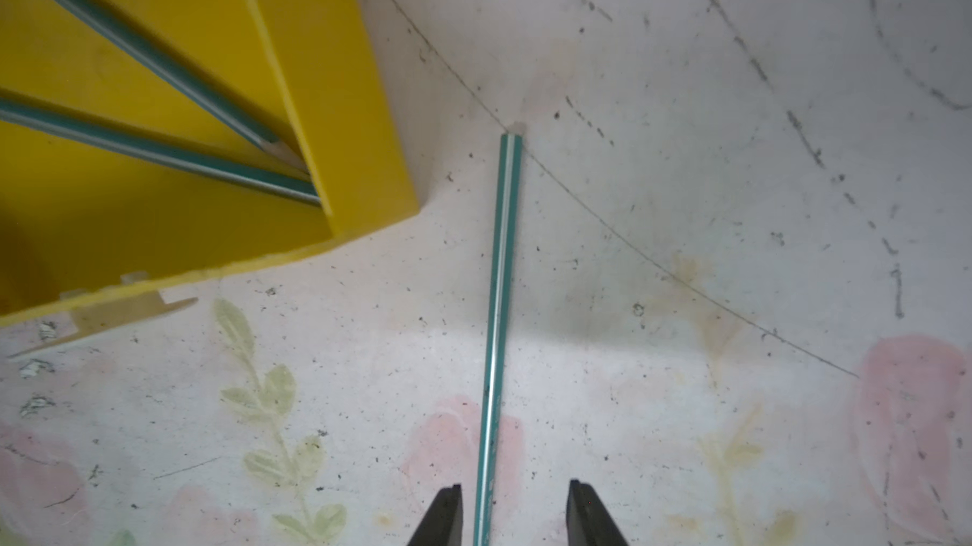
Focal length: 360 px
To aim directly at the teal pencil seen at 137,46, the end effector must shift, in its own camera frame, up.
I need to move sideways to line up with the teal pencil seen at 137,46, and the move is 12 cm to the left.
